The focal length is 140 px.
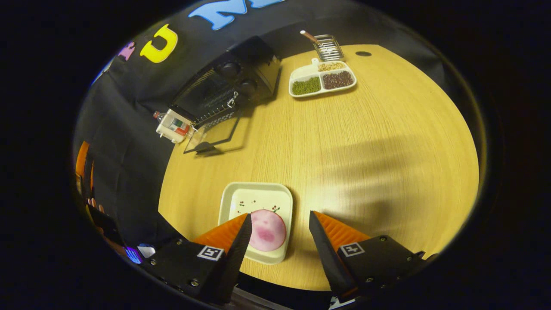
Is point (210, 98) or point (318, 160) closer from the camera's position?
point (318, 160)

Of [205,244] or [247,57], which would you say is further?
[247,57]

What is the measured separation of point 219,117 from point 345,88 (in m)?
0.34

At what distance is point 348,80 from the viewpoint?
219 mm

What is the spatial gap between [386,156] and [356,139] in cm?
5.5

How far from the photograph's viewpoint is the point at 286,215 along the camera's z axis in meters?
0.19

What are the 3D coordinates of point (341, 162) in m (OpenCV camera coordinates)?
(0.094, 0.008, 0.184)

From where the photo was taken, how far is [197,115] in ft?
1.30

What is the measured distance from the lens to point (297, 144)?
0.778ft

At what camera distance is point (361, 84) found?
0.21m

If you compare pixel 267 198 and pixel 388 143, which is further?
pixel 267 198

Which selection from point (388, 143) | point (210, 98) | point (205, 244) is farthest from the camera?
point (210, 98)

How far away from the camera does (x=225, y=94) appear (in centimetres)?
39.6

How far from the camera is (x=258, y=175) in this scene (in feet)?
0.83

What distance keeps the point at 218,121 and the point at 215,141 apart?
0.301 feet

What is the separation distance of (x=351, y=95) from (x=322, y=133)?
118mm

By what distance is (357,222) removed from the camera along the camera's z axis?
137 millimetres

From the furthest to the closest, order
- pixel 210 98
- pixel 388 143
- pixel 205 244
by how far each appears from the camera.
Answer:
1. pixel 210 98
2. pixel 388 143
3. pixel 205 244

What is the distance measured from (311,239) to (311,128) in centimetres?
20.5

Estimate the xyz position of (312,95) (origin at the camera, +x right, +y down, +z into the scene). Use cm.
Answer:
(7.9, -15.5, 26.6)

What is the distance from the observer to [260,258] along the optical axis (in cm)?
16.6

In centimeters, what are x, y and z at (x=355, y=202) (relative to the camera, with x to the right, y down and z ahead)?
(10.3, 6.6, 15.1)

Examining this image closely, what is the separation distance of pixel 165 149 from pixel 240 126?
44.48 inches
